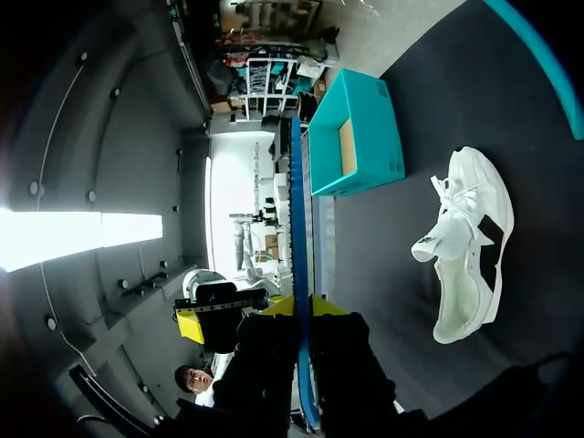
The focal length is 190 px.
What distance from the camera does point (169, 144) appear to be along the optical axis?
10.863 ft

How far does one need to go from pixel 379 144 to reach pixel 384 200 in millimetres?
172

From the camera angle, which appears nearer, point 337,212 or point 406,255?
point 406,255

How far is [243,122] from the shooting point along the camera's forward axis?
429.0cm

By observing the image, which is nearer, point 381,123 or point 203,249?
point 381,123

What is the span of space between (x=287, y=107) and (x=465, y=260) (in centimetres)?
475.5

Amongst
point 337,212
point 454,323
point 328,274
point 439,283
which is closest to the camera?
point 454,323

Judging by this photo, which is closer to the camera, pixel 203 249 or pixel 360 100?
pixel 360 100

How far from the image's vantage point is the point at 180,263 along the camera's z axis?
13.358 feet

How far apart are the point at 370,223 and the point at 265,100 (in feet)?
13.43

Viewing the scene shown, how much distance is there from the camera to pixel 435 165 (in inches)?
12.12

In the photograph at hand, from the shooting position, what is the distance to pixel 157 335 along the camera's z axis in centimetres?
237.7

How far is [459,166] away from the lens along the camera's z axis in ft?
0.68

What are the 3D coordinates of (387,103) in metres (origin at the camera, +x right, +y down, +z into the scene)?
(0.216, -0.316, 0.393)

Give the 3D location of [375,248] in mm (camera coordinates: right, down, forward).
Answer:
(217, 73, 557)

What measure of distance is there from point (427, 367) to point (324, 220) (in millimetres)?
870

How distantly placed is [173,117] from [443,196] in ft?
16.31

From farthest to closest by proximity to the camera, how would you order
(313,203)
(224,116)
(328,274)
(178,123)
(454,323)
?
(224,116) > (178,123) > (313,203) > (328,274) > (454,323)

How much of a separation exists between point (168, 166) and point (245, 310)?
4635 millimetres

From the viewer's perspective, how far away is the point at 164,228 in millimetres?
3456

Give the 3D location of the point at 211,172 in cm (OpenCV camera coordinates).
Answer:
(-232.0, -129.3, 425.3)

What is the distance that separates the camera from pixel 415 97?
31.3cm

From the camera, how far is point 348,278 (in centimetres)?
75.9
